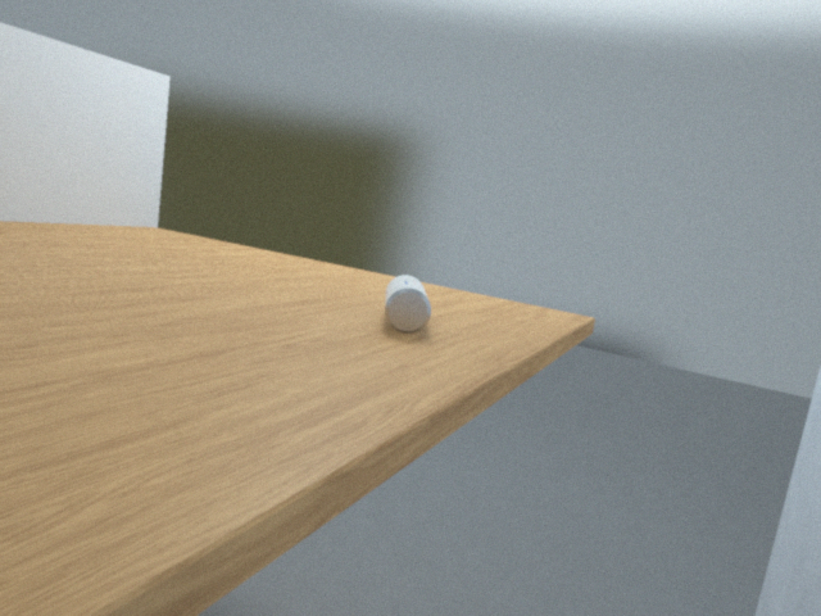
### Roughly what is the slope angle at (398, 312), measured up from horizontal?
Around 90 degrees.

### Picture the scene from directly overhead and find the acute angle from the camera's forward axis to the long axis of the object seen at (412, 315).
Around 3 degrees.

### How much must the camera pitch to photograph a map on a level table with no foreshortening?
Around 81 degrees.

